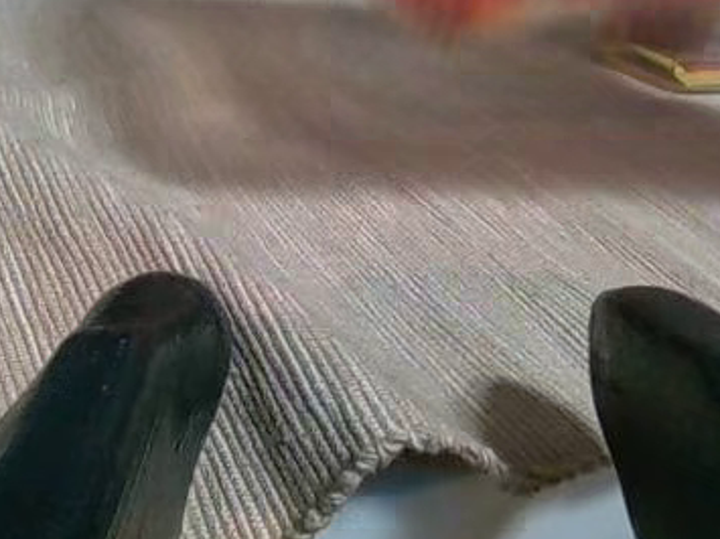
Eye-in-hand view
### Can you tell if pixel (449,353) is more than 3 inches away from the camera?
Yes.

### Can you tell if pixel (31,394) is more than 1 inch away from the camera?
Yes.

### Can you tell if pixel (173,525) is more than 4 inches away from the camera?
No.

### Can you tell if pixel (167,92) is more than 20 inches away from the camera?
No.

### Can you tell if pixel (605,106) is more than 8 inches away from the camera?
Yes.

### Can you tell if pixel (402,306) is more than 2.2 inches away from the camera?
Yes.

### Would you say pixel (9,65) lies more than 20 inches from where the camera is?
No.

